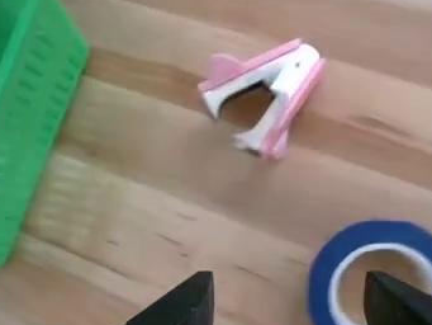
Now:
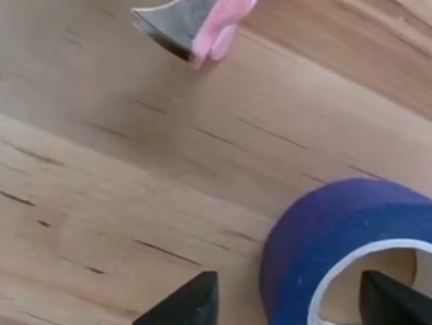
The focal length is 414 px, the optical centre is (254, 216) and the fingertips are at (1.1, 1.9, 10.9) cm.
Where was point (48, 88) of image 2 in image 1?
[194, 181]
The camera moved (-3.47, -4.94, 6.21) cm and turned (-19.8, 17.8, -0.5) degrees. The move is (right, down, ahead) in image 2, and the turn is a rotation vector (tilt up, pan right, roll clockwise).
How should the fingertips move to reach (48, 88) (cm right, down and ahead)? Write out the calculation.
In image 1: (194, 181)
Lens distortion: small
Corrected for the turn = (194, 181) rotated by (19.8, -17.8, 0.5) degrees = (37, 11)
Parallax in y = 11 − 88 = -77 px
Pixels from centre = 11 − 216 = -205 px
Depth = (focal length × move down − pixels from centre × move ahead) ÷ parallax = (414 × (-4.94) − (-205) × 6.21) ÷ (-77) = (-2045.16 − (-1273.05)) ÷ (-77) = -772.11 ÷ (-77) = 10.0 cm
Right of the camera = (x − centre x) × depth ÷ focal length = (48 − 254) × 10.0 ÷ 414 = -5.0 cm
Down from the camera = (y − centre y) × depth ÷ focal length = (88 − 216) × 10.0 ÷ 414 = -3.1 cm
Offset = (right, down, depth) − fingertips = (-5.0, -3.1, 10.0) − (1.1, 1.9, 10.9) = (-6.1, -5.0, -0.9) cm
Would the fingertips close on that exact spot? no
